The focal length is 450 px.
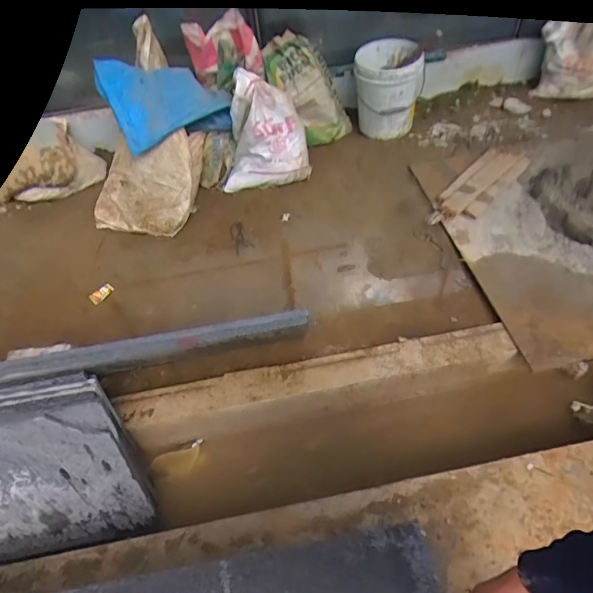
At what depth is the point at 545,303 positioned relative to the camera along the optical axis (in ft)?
4.904

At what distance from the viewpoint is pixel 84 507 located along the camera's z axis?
126.1cm

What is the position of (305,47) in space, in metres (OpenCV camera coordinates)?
(0.035, -0.967, 1.753)

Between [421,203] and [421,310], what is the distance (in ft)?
1.666

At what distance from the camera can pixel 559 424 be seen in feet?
5.337

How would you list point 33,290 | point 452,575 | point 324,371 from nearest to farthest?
point 452,575
point 324,371
point 33,290

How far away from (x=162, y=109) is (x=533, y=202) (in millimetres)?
1461

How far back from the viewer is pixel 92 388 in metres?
1.098

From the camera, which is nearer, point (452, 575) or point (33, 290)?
point (452, 575)

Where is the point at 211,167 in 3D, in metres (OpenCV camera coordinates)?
(-0.361, -0.547, 1.908)

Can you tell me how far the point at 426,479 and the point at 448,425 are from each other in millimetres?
381

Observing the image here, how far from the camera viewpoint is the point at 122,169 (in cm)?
188.1

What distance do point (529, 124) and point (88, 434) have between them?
7.639 feet

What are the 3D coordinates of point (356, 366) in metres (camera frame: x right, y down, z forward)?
(0.188, 0.220, 1.427)

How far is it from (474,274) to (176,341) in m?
1.121

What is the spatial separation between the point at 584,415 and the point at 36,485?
5.469ft

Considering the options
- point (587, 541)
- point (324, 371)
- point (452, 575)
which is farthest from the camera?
point (324, 371)

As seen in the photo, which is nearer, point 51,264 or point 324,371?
point 324,371

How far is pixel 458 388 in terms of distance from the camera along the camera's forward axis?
151.6 cm

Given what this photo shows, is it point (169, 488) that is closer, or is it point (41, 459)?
point (41, 459)

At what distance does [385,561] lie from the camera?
3.202ft

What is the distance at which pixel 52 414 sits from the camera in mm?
1066

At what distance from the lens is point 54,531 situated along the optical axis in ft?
4.256
